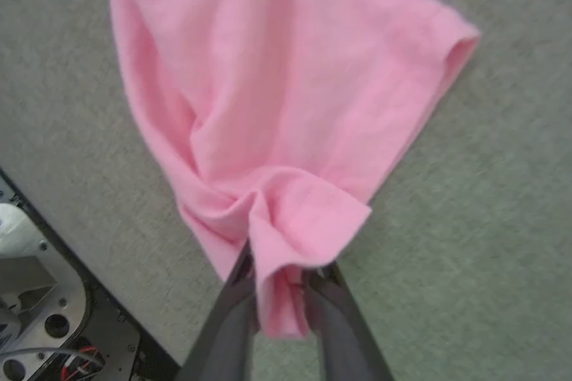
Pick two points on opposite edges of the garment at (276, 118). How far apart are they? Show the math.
Real size ≈ 11.7 cm
Edges: (113, 22), (382, 181)
Apparent size = sqrt((382 - 113)^2 + (181 - 22)^2) = 312 px
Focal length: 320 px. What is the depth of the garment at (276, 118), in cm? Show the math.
Depth = focal length * real size / apparent size = 320 * 11.7 / 312 = 12.0 cm
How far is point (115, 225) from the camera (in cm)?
13.8
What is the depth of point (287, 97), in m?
0.12
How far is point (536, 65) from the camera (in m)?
0.11
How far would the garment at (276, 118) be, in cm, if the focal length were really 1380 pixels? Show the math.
Depth = focal length * real size / apparent size = 1380 * 11.7 / 312 = 51.7 cm
